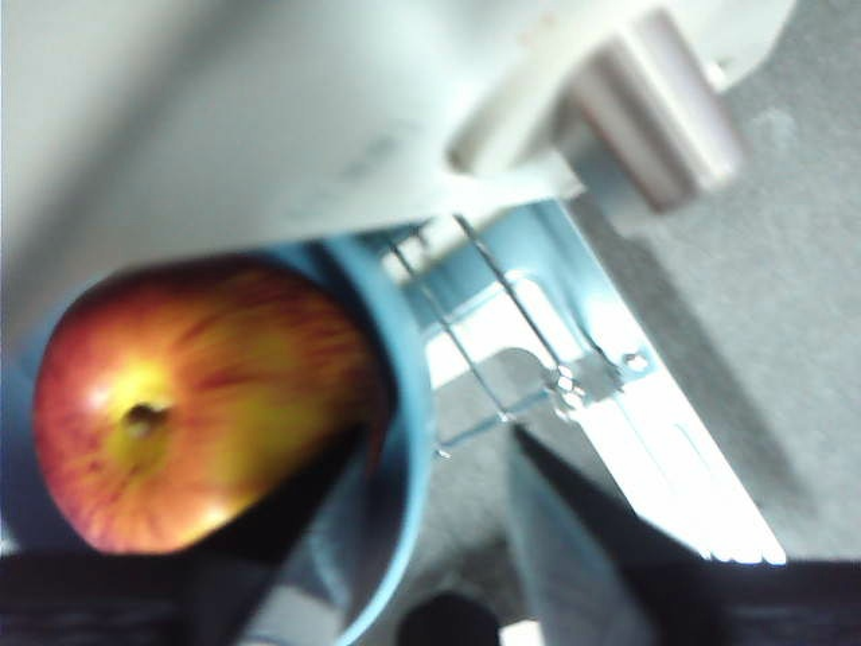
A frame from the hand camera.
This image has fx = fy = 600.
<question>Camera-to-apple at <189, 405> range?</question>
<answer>Around 11.3 centimetres</answer>
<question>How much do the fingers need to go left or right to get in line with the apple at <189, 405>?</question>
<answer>Left: 4.7 centimetres</answer>
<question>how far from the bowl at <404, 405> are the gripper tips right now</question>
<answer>Around 1.4 centimetres</answer>
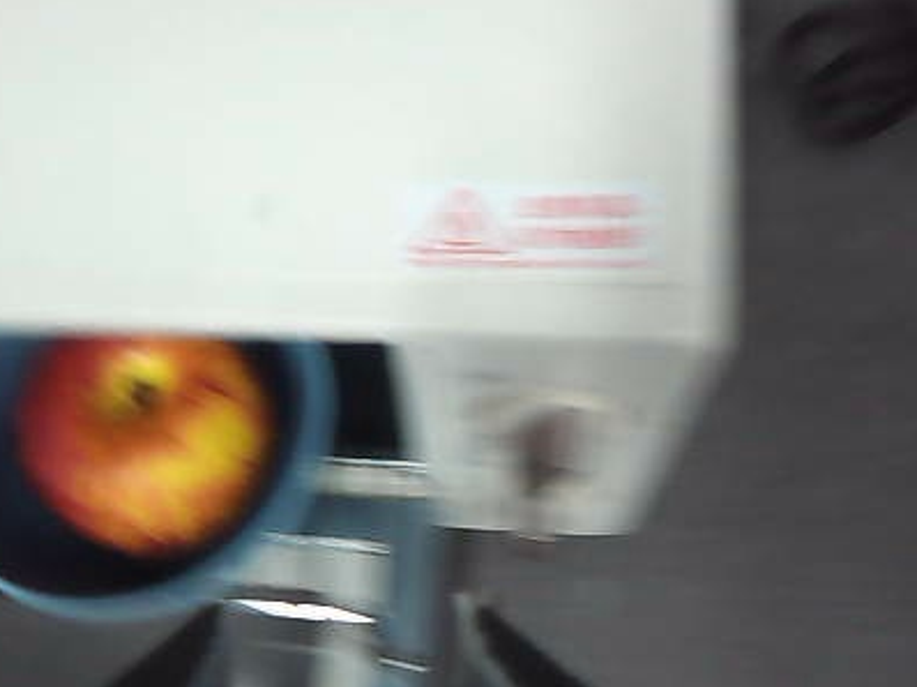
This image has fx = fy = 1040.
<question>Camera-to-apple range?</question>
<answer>Around 28.8 centimetres</answer>
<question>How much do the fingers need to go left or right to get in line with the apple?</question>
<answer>Left: 5.7 centimetres</answer>
